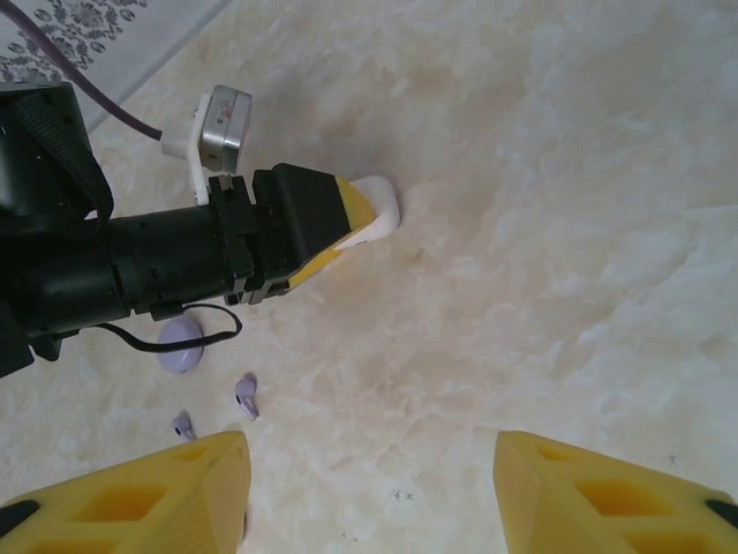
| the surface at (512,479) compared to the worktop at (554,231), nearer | surface at (512,479) |
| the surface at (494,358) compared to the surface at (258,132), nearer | surface at (494,358) |
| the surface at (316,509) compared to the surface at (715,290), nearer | surface at (715,290) |
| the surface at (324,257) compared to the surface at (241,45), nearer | surface at (324,257) |
